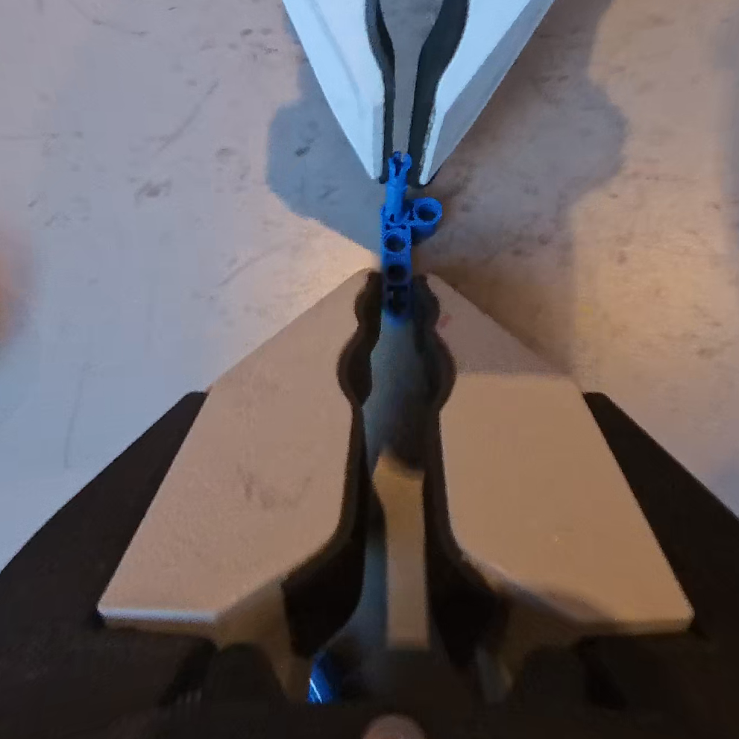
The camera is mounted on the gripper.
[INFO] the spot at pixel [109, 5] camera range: 7 inches
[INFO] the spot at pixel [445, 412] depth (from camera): 4 inches
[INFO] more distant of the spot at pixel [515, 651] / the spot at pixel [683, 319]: the spot at pixel [683, 319]
